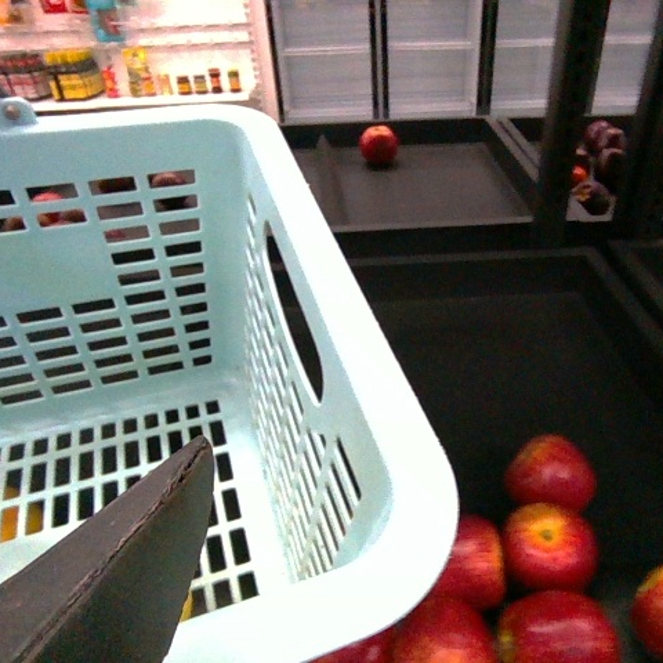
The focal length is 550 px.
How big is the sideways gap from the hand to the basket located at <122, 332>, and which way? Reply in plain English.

Should be 17.9 centimeters to the left.

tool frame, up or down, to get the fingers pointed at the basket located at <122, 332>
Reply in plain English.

Move down.

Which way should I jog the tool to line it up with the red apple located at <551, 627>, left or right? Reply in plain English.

From what I can see, right.

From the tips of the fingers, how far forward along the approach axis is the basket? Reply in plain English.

Around 22.3 centimeters forward.

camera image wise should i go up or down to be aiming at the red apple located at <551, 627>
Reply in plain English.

Move the hand down.

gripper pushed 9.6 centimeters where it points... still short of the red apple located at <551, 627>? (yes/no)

yes

